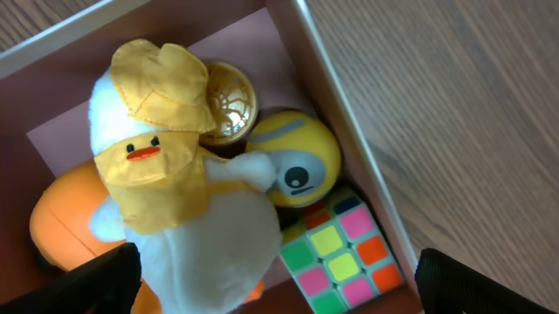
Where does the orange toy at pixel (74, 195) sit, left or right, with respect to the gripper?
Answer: Left
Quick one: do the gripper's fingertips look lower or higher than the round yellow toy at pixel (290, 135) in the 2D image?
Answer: Lower
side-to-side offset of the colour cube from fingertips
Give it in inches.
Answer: Right 1.3 in
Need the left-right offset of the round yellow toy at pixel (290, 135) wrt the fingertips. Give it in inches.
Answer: Right 0.2 in
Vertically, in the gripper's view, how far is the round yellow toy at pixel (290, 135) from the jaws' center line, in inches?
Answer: Up 0.6 in
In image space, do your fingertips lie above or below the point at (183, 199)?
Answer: Below
